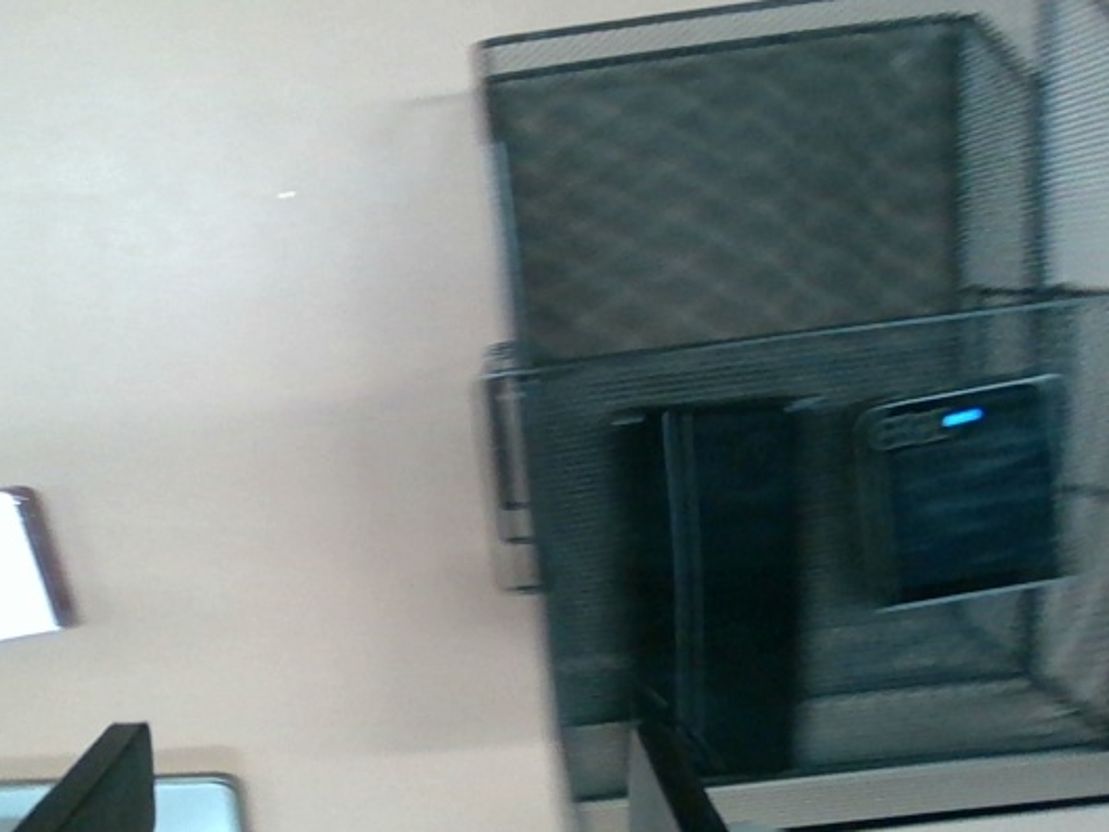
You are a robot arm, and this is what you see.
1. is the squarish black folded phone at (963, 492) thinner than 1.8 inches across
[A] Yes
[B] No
[B] No
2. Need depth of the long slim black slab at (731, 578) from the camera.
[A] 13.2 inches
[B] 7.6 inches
[A] 13.2 inches
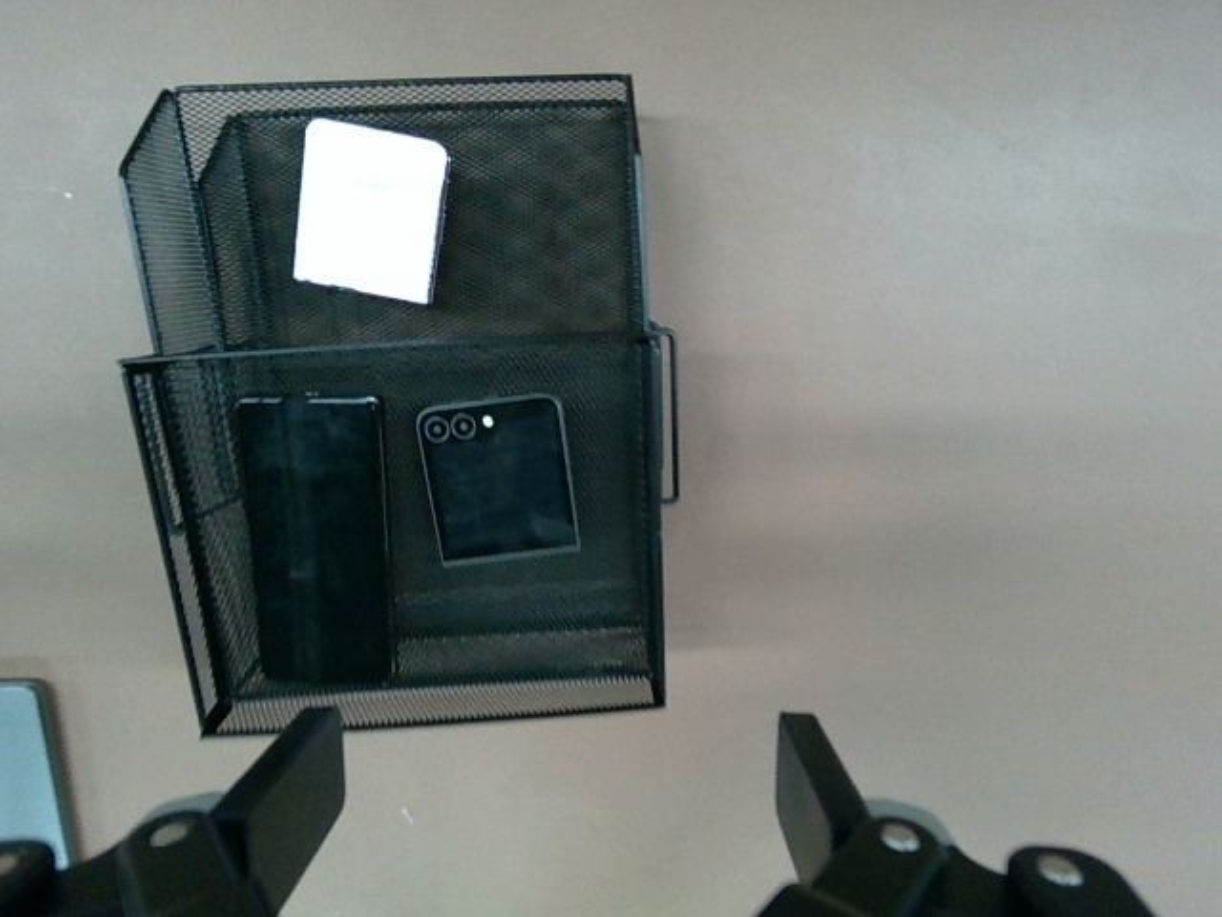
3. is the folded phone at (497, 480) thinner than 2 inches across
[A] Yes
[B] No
[B] No
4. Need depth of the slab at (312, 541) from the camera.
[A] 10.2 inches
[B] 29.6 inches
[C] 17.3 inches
[C] 17.3 inches
